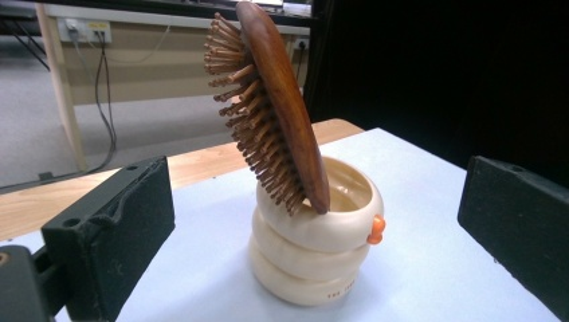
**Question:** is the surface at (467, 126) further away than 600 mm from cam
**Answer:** Yes

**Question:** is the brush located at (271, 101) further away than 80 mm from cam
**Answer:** Yes

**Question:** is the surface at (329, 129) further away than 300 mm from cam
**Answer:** Yes

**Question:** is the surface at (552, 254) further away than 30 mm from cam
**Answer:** Yes

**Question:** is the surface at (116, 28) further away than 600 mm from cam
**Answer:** Yes

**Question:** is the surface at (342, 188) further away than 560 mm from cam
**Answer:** No

